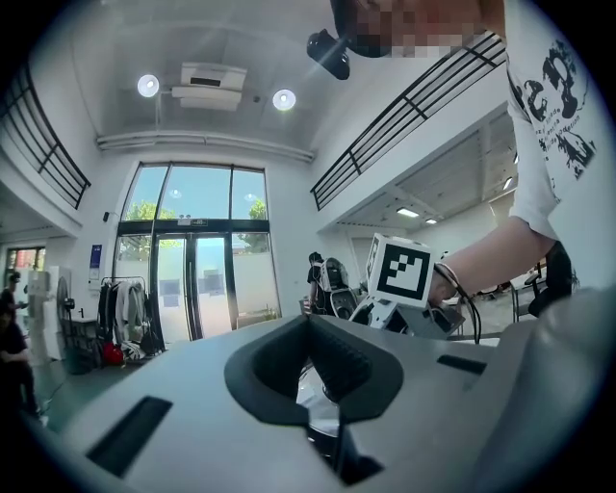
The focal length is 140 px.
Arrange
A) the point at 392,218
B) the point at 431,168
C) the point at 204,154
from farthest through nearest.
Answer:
the point at 392,218
the point at 204,154
the point at 431,168

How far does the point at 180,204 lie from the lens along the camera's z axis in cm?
322.9

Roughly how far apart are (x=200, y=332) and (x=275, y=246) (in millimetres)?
2915

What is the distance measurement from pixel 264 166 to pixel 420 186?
4910 millimetres

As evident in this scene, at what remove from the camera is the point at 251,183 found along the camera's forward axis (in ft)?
14.670

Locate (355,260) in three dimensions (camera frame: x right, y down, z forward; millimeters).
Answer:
(1714, 512, 5321)

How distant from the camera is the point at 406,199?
361.0cm

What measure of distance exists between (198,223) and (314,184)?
13.504 ft

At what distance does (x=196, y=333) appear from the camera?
100.75 inches

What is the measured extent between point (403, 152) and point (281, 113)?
403.4 centimetres

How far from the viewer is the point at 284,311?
3.637 metres

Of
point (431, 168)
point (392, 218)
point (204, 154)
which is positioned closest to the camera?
point (431, 168)

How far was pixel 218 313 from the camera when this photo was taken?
3.040 meters

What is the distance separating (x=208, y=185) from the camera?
376.8 centimetres

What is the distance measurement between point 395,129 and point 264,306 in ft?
17.874

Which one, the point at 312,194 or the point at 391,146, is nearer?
the point at 391,146

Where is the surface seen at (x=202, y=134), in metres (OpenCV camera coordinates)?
(-3.254, -3.415, 3.127)

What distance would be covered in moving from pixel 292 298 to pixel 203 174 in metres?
4.728

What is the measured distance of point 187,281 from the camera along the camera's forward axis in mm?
2901

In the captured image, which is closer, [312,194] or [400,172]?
[400,172]

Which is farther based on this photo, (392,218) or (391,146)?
(392,218)

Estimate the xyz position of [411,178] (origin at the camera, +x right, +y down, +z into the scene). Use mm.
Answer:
(2404, -1626, 2854)

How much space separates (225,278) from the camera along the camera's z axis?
11.149 ft
